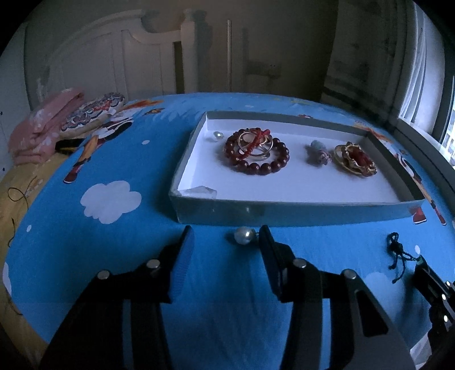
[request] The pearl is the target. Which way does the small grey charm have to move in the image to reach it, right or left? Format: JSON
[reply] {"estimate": "left"}
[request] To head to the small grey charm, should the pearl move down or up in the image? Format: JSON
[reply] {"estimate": "up"}
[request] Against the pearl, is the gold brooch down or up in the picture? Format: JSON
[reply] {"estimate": "up"}
